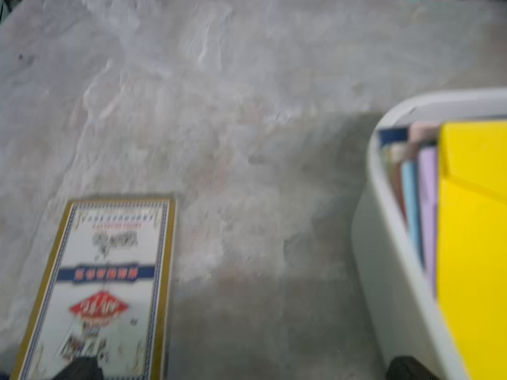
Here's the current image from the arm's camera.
The gripper needs to line up with the card pack seen at (x=97, y=296); what side-to-side move does that take?
=> 73mm to the left
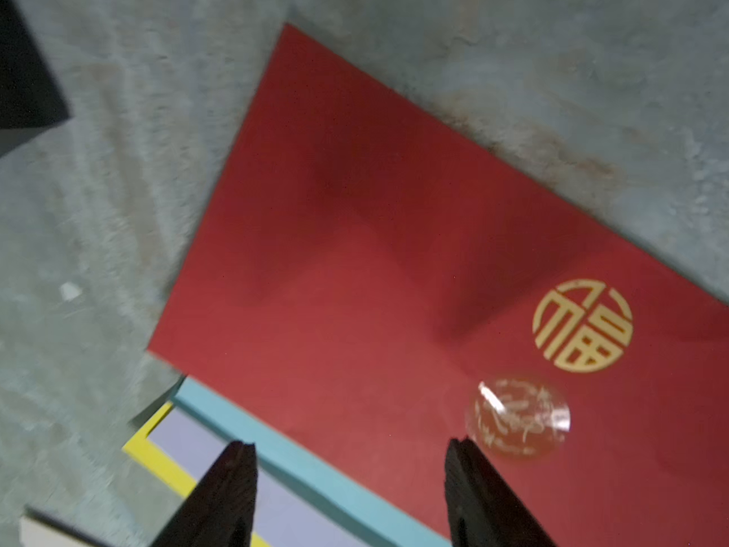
The gripper needs to line up with the red envelope seen at (x=378, y=261); what side-to-side move does that take?
=> 10mm to the right
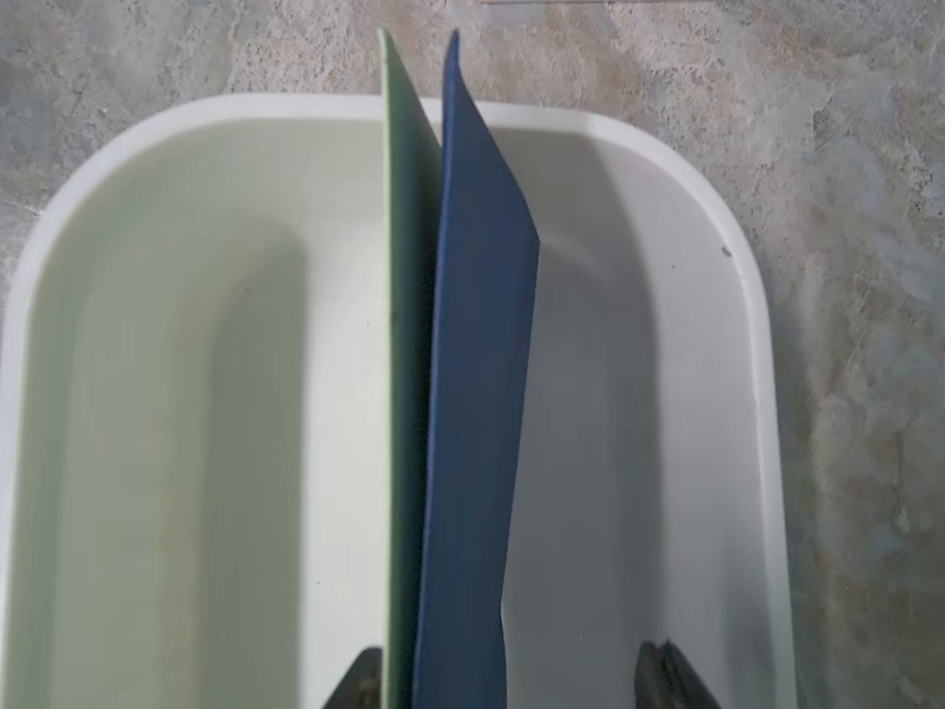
The gripper needs to line up with the white box seen at (x=758, y=363); what side-to-side move does that take?
=> 60mm to the right
